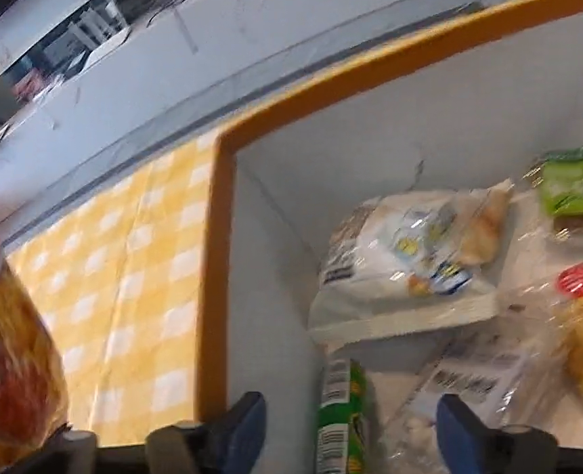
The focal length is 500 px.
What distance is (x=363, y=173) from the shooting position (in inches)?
10.15

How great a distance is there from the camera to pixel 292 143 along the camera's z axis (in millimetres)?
244

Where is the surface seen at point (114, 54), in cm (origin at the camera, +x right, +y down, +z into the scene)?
(-58.5, -59.7, 152.4)

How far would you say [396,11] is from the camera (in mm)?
1363

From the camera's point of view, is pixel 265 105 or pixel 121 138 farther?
pixel 121 138

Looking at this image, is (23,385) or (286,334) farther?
(286,334)

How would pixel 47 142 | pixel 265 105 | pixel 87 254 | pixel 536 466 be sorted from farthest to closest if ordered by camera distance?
pixel 47 142, pixel 87 254, pixel 265 105, pixel 536 466

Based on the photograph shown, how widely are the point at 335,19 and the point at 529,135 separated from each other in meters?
1.351

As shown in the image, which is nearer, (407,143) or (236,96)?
(407,143)

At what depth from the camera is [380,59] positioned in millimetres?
219

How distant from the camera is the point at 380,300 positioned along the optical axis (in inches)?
7.94

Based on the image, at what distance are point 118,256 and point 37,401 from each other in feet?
1.106

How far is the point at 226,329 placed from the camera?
173mm

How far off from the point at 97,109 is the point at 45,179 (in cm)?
43.5

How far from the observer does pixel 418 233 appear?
21.3cm

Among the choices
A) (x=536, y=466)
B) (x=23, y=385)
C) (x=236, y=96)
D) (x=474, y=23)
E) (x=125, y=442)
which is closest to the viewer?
(x=536, y=466)

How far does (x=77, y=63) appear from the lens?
162.8 centimetres

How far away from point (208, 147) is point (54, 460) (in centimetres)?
42.6

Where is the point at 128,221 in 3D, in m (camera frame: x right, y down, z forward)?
(-0.158, -0.017, 0.477)

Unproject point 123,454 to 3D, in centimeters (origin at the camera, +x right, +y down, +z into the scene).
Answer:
(-3.2, 3.9, 8.5)

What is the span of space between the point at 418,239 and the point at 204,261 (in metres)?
0.089

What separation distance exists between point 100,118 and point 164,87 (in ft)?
0.913

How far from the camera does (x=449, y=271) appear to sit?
193mm
